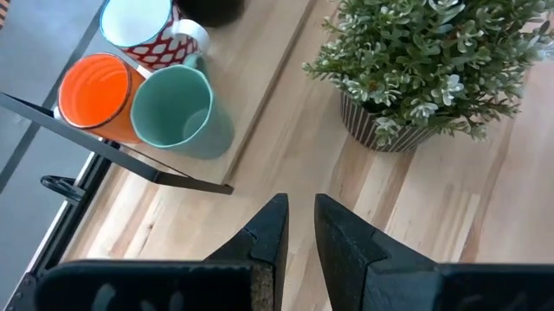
Query: With the gripper at the image centre, which of its sides is less likely to bump the rail @ [129, 159], left or right?
Result: right
Query: Going by the picture, should the rail @ [129, 159] be shifted left or right to make it less off-centre?
Result: right
Query: If a depth map placed the rail @ [129, 159] at the distance where the teal-green mug @ [177, 109] really is, would the mapped distance for the rail @ [129, 159] be too high or too low?
Result: too high
